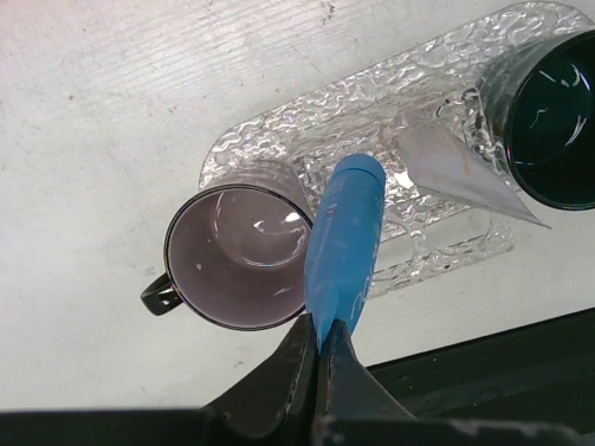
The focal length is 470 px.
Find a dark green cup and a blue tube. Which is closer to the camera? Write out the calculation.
Dark green cup: at (583, 107), depth ≈ 29.7 cm
Blue tube: at (344, 240), depth ≈ 16.3 cm
Depths: 16.3 < 29.7
Closer to the camera: blue tube
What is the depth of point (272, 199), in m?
0.326
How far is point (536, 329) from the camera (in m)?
0.387
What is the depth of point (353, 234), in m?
0.167
